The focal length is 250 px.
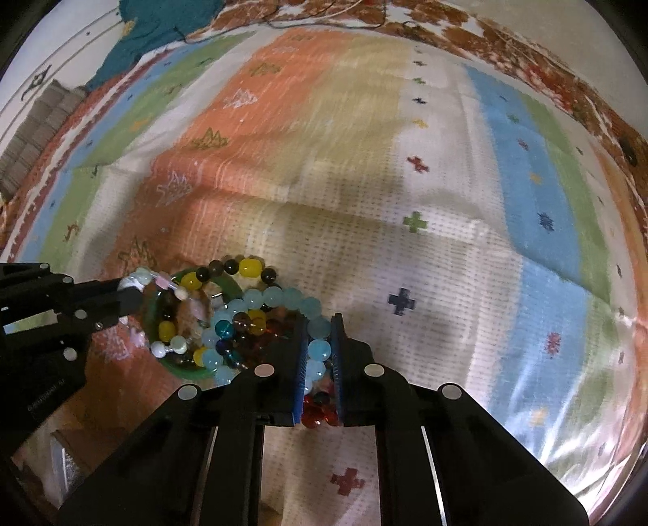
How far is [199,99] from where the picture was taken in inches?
8.79

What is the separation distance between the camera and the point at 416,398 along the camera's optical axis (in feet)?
0.223

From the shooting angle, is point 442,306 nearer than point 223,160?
Yes

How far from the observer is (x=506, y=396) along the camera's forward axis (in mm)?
115

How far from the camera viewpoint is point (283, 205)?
0.166 m

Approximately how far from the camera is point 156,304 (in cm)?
14.2

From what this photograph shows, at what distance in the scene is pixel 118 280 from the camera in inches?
4.61

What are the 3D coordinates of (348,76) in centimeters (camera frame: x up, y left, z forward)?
(21.9, -2.9, 22.9)

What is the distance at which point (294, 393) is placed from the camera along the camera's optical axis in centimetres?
7.1

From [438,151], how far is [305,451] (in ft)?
0.793

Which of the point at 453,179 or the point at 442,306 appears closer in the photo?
the point at 442,306

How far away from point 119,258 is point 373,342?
0.655 ft

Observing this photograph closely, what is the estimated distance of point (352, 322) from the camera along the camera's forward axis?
138 millimetres

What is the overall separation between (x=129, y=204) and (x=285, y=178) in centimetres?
14.7

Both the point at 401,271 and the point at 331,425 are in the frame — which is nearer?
the point at 331,425

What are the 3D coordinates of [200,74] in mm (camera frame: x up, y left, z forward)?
(276, 179, 250)

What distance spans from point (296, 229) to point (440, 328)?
0.108 metres
